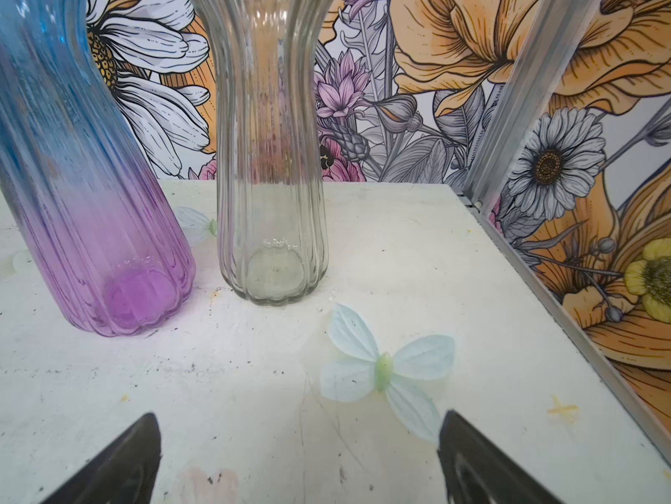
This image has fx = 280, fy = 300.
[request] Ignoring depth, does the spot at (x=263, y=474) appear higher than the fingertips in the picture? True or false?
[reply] False.
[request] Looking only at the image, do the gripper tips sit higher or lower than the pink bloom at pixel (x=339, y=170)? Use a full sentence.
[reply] In the image, the gripper tips appear lower than the pink bloom at pixel (x=339, y=170).
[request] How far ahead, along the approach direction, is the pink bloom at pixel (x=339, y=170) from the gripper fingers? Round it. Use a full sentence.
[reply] In the gripper's forward direction, the gap from the tips to the pink bloom at pixel (x=339, y=170) measures 40 centimeters.
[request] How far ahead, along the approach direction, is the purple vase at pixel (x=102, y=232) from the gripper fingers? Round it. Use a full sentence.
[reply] In the gripper's forward direction, the gap from the tips to the purple vase at pixel (x=102, y=232) measures 11 centimeters.
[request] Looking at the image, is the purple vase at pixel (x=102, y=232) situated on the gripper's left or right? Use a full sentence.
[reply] In this image, the purple vase at pixel (x=102, y=232) sits on the gripper's left.
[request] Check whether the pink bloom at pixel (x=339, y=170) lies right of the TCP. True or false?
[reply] true
